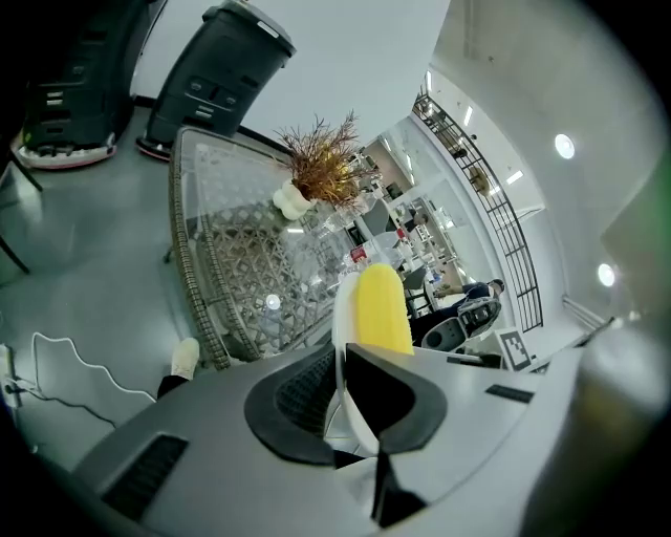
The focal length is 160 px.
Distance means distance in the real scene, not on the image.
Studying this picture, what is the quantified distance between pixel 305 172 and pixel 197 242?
0.254 meters

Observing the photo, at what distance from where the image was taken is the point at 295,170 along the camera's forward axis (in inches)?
12.67

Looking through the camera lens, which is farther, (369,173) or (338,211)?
(338,211)

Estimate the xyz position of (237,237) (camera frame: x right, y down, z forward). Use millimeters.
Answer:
(-199, -62, 283)

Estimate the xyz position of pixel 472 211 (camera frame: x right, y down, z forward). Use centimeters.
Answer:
(350.2, -148.8, 326.4)

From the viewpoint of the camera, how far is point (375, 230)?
1581 mm

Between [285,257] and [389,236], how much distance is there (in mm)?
333

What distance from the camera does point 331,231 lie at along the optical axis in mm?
590

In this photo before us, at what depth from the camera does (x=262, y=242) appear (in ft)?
1.088

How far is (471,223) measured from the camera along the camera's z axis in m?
3.343

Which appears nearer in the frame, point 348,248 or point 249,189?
point 249,189

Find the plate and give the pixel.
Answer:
[341, 315]

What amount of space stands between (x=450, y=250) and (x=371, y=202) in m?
4.445

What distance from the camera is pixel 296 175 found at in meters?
0.331

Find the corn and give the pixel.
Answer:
(382, 309)

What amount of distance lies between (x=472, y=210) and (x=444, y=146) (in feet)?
6.342

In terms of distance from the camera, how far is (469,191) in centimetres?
320.8

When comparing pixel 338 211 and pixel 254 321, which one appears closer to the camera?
pixel 254 321

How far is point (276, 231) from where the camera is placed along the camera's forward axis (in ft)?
1.245
